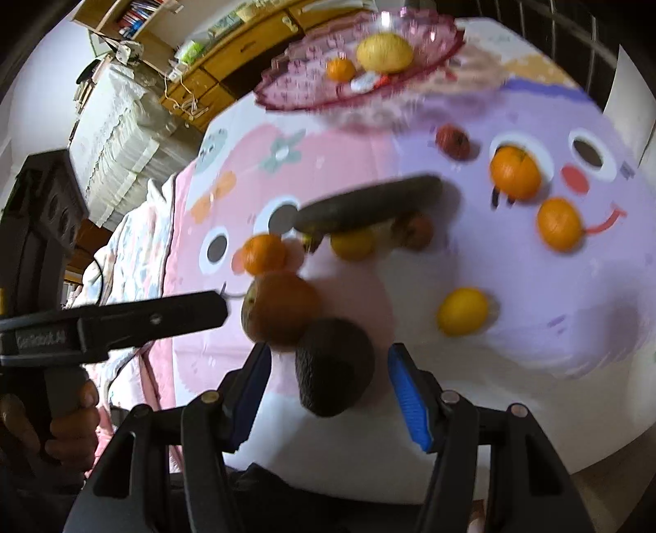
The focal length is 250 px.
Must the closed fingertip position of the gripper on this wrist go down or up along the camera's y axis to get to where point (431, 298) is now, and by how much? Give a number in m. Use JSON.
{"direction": "up", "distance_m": 0.025}

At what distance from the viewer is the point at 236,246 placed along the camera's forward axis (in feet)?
0.95

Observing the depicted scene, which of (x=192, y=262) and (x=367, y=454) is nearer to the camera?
(x=367, y=454)

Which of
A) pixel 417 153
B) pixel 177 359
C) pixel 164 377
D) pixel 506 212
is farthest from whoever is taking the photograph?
pixel 164 377

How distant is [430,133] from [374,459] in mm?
304

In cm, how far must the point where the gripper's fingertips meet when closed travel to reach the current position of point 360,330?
3.9

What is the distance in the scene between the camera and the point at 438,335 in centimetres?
17.0

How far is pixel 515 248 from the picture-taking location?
0.15 m

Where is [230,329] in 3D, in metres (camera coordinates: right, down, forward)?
(-0.113, 0.054, 0.268)

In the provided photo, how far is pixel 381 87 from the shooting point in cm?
15.8

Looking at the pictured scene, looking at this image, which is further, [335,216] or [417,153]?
[417,153]

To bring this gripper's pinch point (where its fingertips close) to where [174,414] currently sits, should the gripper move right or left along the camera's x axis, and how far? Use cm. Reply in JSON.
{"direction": "left", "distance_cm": 5.7}

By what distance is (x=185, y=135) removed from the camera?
1.14 m

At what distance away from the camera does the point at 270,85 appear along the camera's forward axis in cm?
25.9

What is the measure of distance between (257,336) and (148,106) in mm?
1585

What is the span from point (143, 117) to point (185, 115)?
27.1 centimetres

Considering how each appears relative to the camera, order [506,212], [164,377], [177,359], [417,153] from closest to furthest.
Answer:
[506,212] < [417,153] < [177,359] < [164,377]

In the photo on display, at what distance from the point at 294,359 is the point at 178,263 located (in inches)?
10.76

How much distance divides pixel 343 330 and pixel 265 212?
0.19 m

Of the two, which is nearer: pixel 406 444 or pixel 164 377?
pixel 406 444

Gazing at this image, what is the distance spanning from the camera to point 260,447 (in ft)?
0.72

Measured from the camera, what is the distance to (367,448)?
0.566 feet

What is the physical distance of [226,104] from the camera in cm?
101.4

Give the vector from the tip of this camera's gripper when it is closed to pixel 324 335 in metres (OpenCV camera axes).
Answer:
(-0.004, -0.003, 0.029)

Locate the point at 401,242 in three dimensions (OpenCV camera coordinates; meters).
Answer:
(0.053, -0.030, 0.180)

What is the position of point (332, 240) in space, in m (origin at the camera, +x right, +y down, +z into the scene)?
(0.002, -0.033, 0.196)

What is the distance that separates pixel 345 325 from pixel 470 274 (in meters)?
0.10
